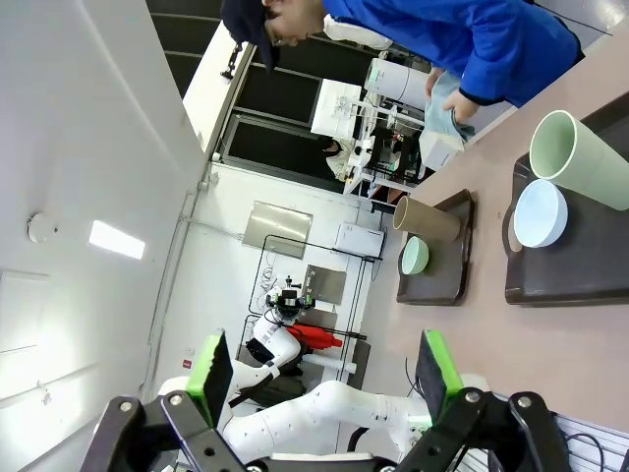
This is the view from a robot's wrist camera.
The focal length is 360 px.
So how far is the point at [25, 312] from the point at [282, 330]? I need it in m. 1.43 m
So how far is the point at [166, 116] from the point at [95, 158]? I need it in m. 0.95 m
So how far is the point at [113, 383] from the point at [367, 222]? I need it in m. 3.45 m
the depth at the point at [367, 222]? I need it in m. 4.51 m
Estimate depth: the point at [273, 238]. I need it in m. 4.31 m
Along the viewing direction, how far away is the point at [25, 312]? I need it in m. 1.39 m
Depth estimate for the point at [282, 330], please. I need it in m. 1.23 m
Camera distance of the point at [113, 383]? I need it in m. 2.73 m
